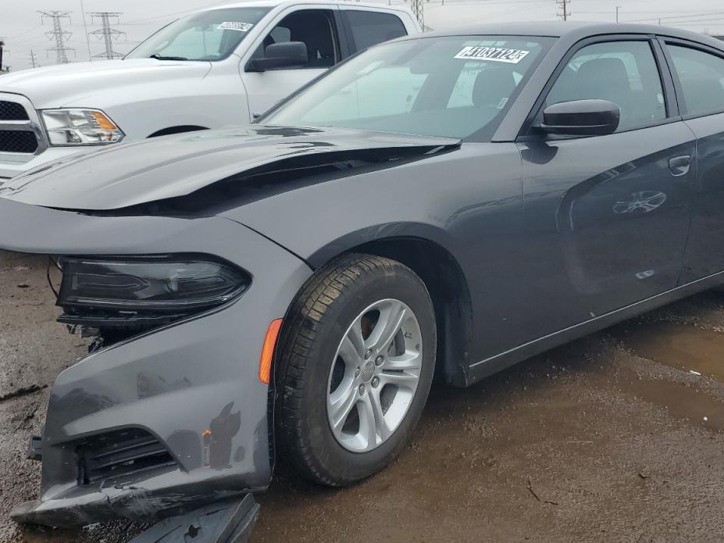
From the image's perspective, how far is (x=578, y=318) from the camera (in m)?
3.15

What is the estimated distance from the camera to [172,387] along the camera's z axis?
2.05 meters

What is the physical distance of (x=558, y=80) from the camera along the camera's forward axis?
312cm

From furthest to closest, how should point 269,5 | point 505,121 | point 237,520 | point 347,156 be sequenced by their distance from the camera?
point 269,5
point 505,121
point 347,156
point 237,520

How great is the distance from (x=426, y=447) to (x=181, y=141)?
1.47m

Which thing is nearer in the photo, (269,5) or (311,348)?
(311,348)

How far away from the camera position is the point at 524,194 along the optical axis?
284 cm

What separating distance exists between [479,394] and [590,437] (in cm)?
55

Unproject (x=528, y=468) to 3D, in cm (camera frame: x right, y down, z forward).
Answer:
(59, 70, 268)

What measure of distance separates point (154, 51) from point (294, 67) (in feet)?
4.07

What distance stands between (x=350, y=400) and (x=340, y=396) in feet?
0.15

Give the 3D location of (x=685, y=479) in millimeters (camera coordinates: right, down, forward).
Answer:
(1121, 720, 2592)

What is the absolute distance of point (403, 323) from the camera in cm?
260

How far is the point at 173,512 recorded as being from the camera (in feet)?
6.82

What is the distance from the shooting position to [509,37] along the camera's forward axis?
11.1 ft

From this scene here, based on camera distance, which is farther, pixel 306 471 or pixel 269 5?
pixel 269 5

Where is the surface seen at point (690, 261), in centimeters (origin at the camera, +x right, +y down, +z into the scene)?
(161, -5, 367)

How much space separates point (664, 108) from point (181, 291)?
2.56 meters

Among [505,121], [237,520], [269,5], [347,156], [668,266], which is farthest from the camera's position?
[269,5]

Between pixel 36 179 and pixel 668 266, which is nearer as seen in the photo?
pixel 36 179

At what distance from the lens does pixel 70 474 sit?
6.98 ft

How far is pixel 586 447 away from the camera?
9.27ft

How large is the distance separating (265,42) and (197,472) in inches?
190
